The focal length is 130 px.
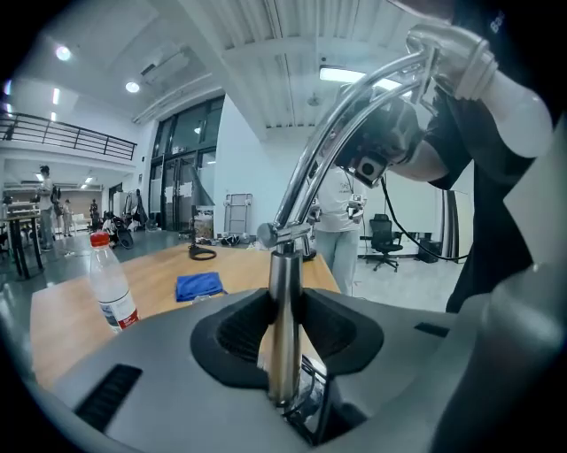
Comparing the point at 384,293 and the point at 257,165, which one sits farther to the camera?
the point at 257,165

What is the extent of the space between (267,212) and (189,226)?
2.313 meters

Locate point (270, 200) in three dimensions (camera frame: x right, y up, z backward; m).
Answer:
(-0.270, 0.497, -2.796)

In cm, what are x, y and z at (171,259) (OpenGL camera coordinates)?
(-57.2, -18.5, -55.4)

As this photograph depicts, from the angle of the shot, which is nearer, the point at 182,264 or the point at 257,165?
the point at 182,264

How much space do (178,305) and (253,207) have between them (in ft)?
8.723

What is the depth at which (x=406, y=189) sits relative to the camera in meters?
2.459

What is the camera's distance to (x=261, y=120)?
7.421 ft

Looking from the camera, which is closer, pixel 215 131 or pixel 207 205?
pixel 207 205

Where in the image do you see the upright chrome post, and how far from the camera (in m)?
(285, 337), 0.094 m

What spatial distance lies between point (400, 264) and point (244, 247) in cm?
335.8

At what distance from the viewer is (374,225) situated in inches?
101.53

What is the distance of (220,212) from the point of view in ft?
9.654

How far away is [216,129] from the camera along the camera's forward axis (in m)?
3.057

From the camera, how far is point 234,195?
9.433ft

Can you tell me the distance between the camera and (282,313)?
0.095 metres

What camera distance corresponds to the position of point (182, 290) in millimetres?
326

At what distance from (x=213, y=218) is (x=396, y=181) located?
439.8 centimetres
